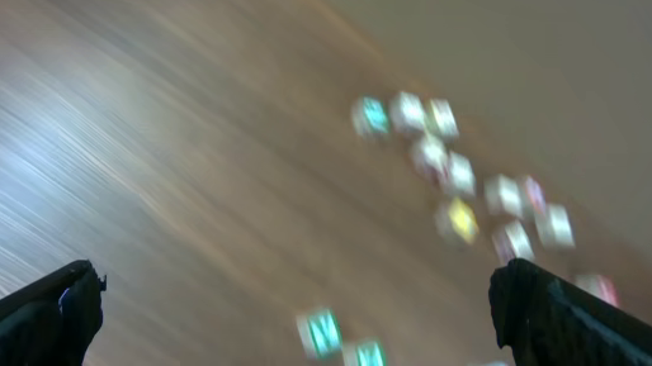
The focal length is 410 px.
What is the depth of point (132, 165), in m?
0.424
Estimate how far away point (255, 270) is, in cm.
42.4
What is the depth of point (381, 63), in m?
0.605
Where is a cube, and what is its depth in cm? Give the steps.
Position in the image: (320, 333)
Edge pixels: (302, 339), (337, 328)
Size in the image = √((337 - 302)² + (339 - 328)²) = 37 px
Real size ≈ 3.9 cm
Distance from the camera = focal length · real size / size in the image = 410 · 3.9 / 37 = 43.2 cm
